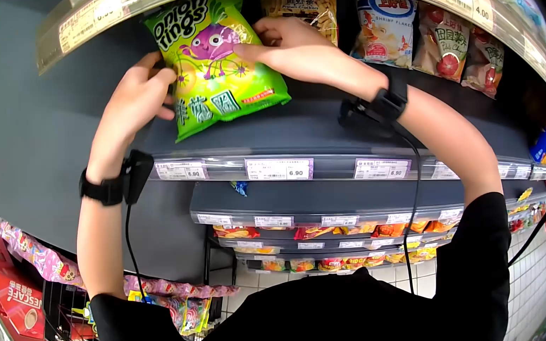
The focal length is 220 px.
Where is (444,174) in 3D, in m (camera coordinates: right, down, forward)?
(0.308, 0.003, 0.301)

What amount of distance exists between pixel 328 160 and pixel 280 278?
1300mm

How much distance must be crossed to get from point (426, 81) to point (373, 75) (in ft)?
1.418

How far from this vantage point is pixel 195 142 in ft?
1.071

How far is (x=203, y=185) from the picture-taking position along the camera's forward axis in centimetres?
57.4

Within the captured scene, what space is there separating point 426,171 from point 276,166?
0.262 meters

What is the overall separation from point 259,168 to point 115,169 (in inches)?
7.97

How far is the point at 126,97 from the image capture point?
0.565 ft

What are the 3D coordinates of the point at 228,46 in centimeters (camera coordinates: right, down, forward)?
(-4.9, -14.8, 22.5)

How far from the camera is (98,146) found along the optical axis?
0.167 meters

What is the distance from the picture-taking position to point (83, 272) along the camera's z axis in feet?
0.607

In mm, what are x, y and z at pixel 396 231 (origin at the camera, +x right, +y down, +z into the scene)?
(460, 216, 690)

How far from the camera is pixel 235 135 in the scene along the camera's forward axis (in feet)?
1.049

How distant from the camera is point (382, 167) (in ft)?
1.008

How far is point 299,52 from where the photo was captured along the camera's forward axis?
18.6cm

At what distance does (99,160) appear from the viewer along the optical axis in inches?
6.58

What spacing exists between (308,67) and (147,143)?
12.24 inches
